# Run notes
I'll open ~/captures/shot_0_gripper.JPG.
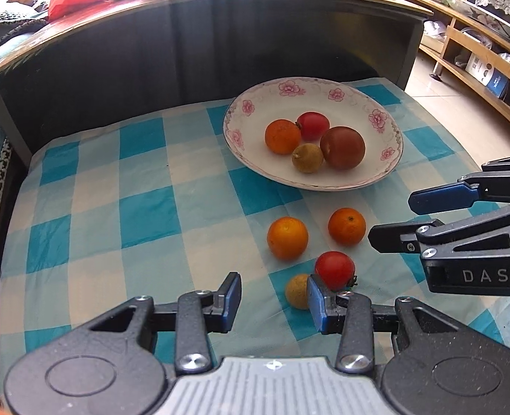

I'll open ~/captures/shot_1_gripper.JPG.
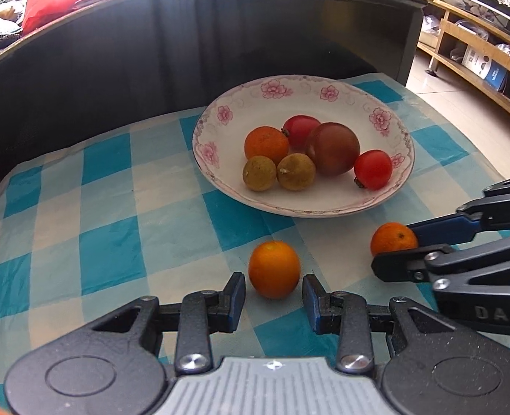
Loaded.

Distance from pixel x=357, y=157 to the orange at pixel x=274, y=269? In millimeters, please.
Roughly 106 mm.
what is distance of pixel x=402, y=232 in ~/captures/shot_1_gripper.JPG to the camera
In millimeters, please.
148 mm, roughly.
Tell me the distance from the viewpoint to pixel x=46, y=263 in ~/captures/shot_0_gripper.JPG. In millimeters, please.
Looks like 198 mm.
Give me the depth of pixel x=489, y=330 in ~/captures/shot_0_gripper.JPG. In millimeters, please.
Close to 155 mm.
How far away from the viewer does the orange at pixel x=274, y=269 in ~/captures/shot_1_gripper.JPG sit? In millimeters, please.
I'd estimate 142 mm.
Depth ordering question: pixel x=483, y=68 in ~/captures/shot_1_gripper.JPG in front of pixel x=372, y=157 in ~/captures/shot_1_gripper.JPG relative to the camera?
No.
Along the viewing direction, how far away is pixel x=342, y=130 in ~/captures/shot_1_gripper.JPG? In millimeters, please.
Approximately 190 mm.
